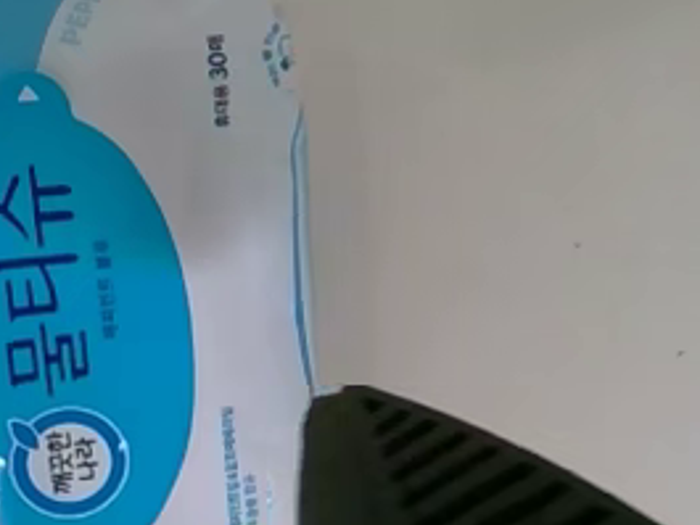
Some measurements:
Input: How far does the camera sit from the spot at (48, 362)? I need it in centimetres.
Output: 15.4 centimetres or so.
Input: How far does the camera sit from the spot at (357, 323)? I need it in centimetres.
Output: 22.2 centimetres or so.
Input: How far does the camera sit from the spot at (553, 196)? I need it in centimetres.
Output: 22.6 centimetres or so.
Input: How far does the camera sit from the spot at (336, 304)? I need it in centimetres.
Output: 22.0 centimetres or so.
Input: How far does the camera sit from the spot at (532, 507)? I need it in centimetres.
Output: 9.9 centimetres or so.
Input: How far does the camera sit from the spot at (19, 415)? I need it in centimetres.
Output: 15.5 centimetres or so.
